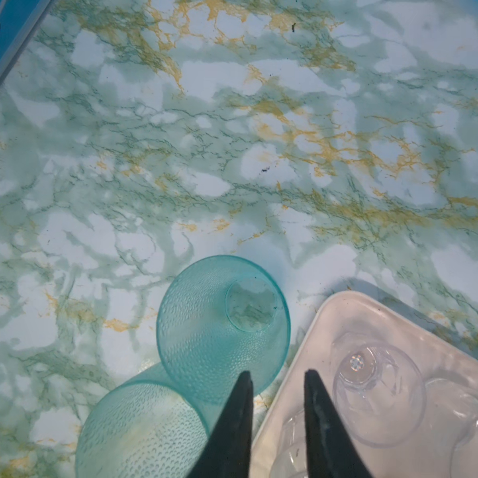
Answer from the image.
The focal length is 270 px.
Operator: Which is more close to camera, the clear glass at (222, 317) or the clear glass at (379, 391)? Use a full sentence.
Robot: Weighing the clear glass at (222, 317) against the clear glass at (379, 391) for camera distance, the nearer is the clear glass at (222, 317).
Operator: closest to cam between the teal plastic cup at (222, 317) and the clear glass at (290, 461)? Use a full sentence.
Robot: Of the teal plastic cup at (222, 317) and the clear glass at (290, 461), the shallower in depth is the teal plastic cup.
